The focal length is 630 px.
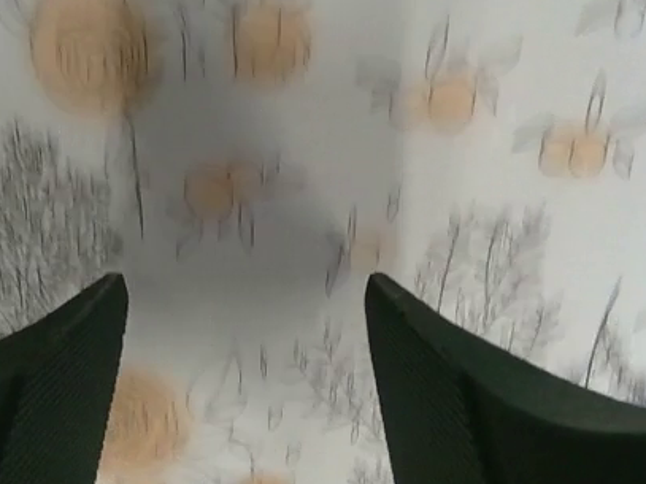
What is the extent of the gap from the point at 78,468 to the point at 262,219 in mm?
70

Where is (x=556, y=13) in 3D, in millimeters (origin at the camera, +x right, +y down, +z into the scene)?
(50, -50, 138)

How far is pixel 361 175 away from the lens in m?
0.151

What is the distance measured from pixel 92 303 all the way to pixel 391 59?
8.2cm

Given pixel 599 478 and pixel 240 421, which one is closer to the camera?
pixel 599 478

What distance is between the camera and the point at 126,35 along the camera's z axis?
0.426 ft

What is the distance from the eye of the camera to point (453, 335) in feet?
0.346

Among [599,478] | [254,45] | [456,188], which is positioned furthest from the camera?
[456,188]

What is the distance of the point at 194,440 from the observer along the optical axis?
7.20 inches

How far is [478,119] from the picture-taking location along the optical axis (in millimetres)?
147

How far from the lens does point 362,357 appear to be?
6.88 inches

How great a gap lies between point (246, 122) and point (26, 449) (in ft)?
0.278

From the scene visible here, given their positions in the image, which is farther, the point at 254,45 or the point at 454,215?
the point at 454,215

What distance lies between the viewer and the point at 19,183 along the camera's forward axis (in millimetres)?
142

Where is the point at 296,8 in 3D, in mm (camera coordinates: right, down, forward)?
(-6, -50, 132)

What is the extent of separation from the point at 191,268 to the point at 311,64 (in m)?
0.059

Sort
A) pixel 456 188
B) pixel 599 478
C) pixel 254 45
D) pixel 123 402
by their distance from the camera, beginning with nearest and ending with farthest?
pixel 599 478 → pixel 254 45 → pixel 456 188 → pixel 123 402

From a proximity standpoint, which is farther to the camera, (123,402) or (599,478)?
(123,402)

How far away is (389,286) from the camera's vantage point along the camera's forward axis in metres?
0.134

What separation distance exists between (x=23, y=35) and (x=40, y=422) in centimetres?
8.5

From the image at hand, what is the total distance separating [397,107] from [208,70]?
0.044m

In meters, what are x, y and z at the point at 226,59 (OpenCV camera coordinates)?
(-0.021, -0.040, 0.135)

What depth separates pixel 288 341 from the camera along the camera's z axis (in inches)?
6.70
